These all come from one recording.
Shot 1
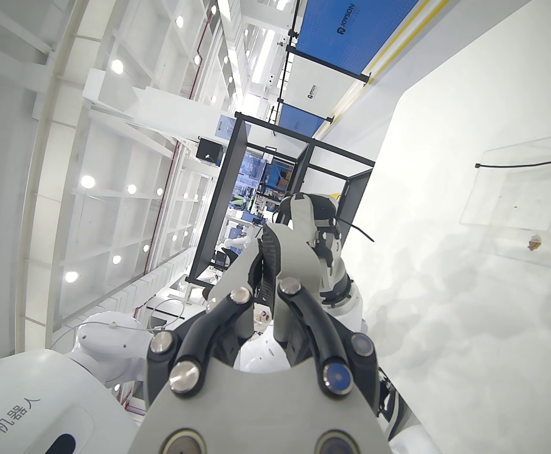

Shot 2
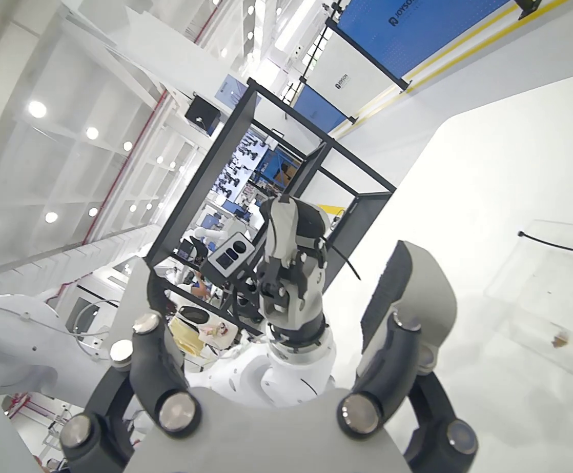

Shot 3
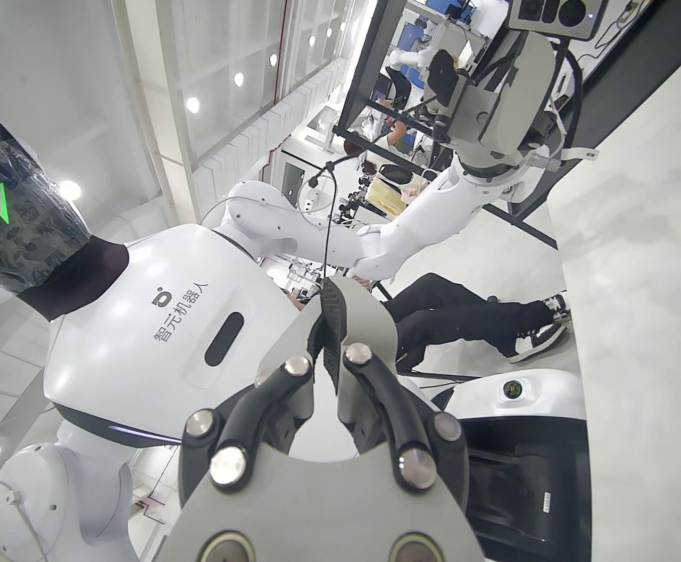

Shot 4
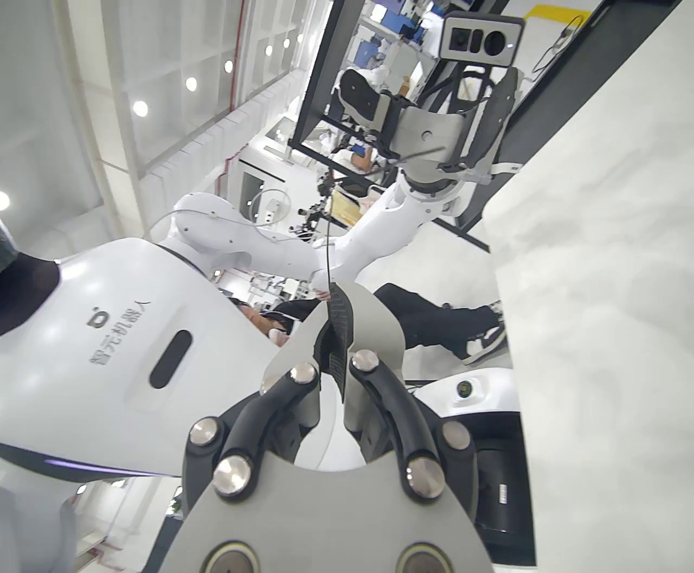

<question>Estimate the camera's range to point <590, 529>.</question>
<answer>Approximately 0.19 m.</answer>
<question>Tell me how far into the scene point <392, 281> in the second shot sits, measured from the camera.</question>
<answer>Approximately 0.09 m.</answer>
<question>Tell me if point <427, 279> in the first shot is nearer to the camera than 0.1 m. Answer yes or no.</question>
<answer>No.</answer>
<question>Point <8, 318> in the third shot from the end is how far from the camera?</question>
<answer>Approximately 0.28 m.</answer>
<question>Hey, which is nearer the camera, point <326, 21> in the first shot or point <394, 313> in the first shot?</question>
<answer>Point <394, 313> in the first shot.</answer>
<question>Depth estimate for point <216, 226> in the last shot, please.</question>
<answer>Approximately 0.41 m.</answer>
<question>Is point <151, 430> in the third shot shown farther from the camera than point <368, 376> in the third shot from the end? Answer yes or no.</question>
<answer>Yes.</answer>
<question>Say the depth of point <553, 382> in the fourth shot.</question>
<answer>Approximately 0.28 m.</answer>
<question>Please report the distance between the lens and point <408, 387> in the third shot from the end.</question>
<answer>Approximately 0.07 m.</answer>
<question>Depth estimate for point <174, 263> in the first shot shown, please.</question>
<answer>Approximately 4.91 m.</answer>
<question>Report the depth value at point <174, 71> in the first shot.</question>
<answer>Approximately 3.55 m.</answer>
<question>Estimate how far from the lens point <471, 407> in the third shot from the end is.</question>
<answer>Approximately 0.24 m.</answer>
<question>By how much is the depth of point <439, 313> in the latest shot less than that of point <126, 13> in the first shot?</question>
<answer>1.25 m.</answer>
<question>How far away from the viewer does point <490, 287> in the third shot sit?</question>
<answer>Approximately 1.41 m.</answer>
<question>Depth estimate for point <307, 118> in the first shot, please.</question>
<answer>Approximately 4.11 m.</answer>
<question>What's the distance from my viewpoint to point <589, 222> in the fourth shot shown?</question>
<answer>Approximately 0.30 m.</answer>
